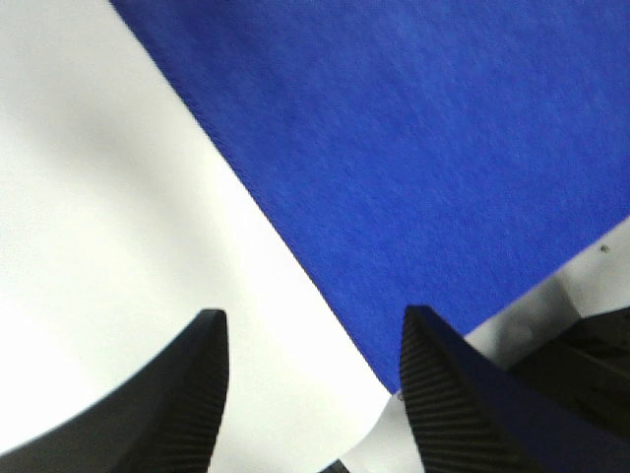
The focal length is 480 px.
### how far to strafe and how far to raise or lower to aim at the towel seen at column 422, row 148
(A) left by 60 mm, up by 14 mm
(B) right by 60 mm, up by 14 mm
B

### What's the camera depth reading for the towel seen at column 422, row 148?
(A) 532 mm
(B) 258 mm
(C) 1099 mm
B

